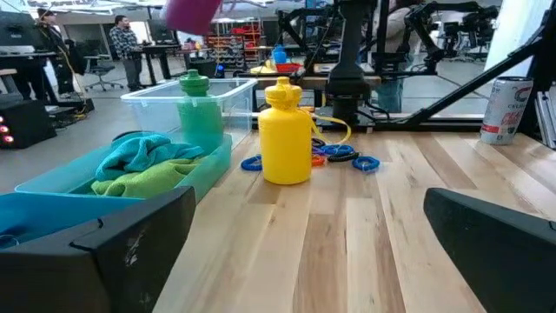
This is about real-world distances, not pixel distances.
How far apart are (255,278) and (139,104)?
47.0 centimetres

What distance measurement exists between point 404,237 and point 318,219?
115mm

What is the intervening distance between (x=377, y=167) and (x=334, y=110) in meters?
0.258

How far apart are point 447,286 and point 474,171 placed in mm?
321

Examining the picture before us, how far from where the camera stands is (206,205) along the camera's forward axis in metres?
0.453

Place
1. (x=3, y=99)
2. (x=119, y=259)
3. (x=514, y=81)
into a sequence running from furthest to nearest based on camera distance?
(x=3, y=99)
(x=514, y=81)
(x=119, y=259)

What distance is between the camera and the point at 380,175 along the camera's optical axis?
0.524 m

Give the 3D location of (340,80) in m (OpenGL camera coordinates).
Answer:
(0.156, 0.192, -0.723)

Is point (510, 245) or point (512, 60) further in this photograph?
point (512, 60)

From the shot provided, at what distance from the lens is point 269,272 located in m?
0.319

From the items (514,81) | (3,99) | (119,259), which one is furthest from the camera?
(3,99)

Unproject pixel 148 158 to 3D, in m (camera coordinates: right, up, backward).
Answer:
(-0.214, -0.006, -0.457)

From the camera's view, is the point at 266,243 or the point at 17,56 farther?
the point at 17,56

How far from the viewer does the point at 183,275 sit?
12.61 inches

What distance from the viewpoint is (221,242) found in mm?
369

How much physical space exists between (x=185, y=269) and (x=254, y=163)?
28.9 centimetres

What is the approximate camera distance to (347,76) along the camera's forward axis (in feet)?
2.379

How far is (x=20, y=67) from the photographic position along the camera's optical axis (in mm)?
3125

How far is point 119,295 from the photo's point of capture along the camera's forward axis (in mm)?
63

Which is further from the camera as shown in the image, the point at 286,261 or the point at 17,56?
the point at 17,56

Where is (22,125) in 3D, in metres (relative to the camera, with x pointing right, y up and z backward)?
(-2.615, 0.298, -2.815)

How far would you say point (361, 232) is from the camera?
37.6 cm

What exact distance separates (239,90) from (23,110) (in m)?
3.337
